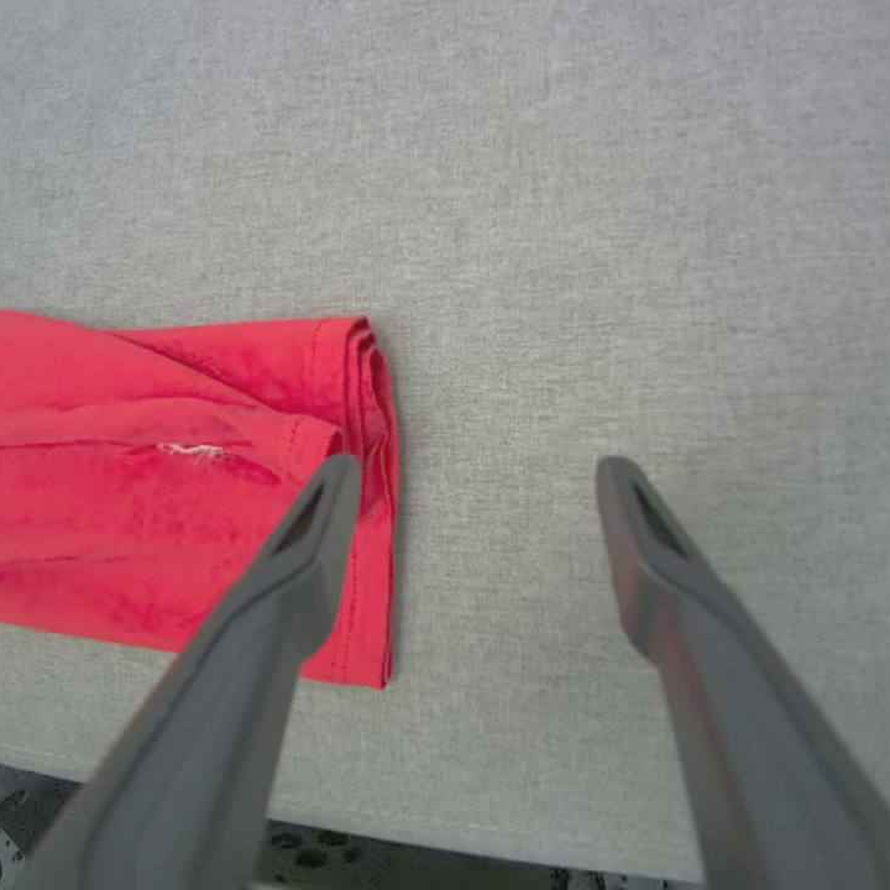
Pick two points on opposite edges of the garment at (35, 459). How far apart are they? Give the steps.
True span ~ 12.2 cm
Edges: (29, 626), (41, 318)
Apparent span = sqrt((41 - 29)**2 + (626 - 318)**2) = 308 px
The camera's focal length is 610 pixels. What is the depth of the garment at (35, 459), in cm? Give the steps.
Depth = focal length * true span / apparent span = 610 * 12.2 / 308 = 24.2 cm
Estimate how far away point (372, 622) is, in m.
0.196
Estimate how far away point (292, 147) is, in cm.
23.5
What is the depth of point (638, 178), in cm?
20.2
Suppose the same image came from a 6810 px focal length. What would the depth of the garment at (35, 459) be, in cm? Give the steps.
Depth = focal length * true span / apparent span = 6810 * 12.2 / 308 = 269.7 cm
